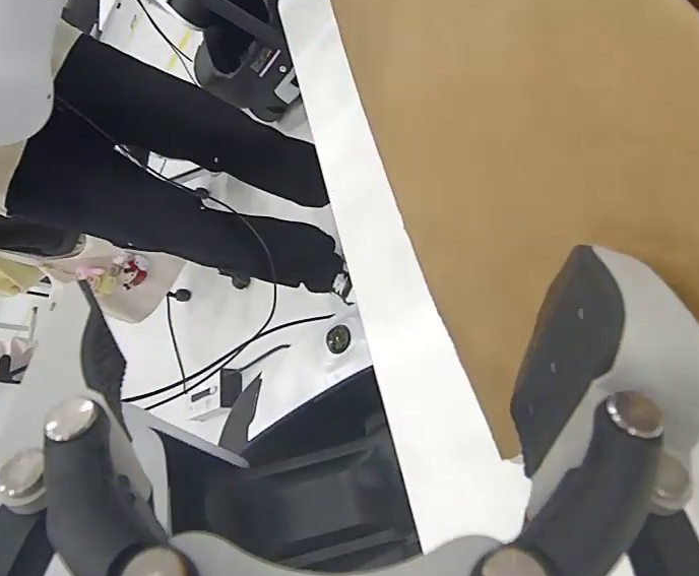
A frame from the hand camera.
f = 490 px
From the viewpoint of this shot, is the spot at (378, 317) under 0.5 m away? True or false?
True.
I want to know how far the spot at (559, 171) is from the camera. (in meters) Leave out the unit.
0.129
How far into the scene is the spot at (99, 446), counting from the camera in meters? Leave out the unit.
0.079
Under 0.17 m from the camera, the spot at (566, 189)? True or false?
True.
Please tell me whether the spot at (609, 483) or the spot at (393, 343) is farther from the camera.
spot at (393, 343)
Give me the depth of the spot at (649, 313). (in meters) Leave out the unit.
0.080
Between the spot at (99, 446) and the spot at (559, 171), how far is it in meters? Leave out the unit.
0.120
